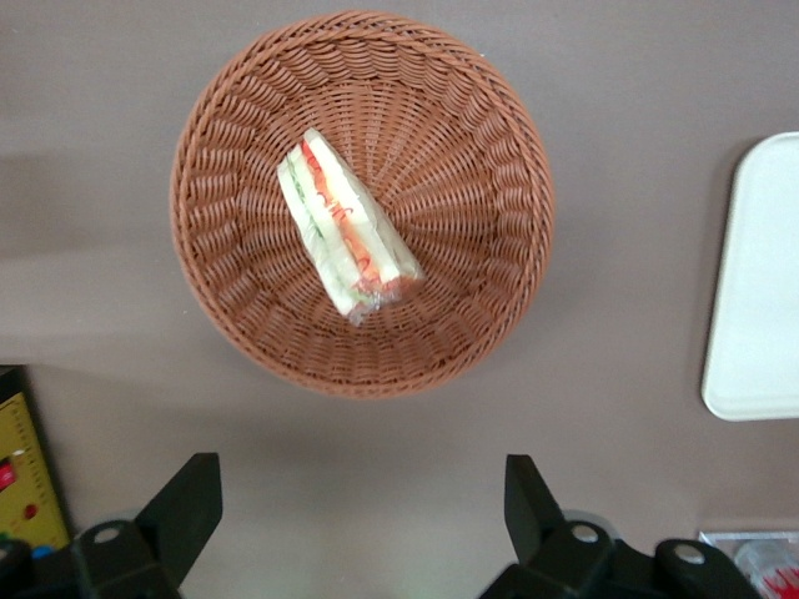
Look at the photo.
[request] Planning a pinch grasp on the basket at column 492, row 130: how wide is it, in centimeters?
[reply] 28.9
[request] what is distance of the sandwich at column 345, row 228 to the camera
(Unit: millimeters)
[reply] 325
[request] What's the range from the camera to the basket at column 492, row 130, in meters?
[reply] 0.363
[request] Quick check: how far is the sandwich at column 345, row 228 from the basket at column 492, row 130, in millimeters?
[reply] 139
